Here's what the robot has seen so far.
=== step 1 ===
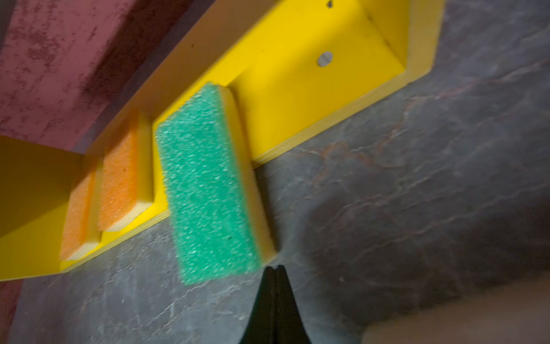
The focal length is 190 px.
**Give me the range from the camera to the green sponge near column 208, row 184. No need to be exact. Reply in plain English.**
Roughly 0.13m.

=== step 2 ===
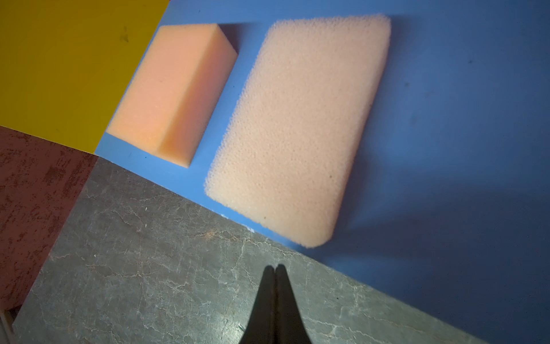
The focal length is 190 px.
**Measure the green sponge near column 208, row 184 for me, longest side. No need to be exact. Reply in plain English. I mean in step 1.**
About 0.11m, I think.

